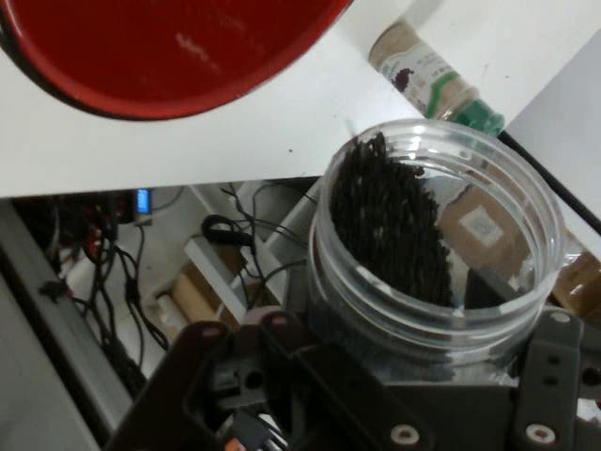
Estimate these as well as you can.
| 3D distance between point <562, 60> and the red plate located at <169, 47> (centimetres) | 67.9 |
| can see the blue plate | No. |
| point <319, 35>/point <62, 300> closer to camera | point <319, 35> |
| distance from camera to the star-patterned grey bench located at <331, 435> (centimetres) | Not visible. |
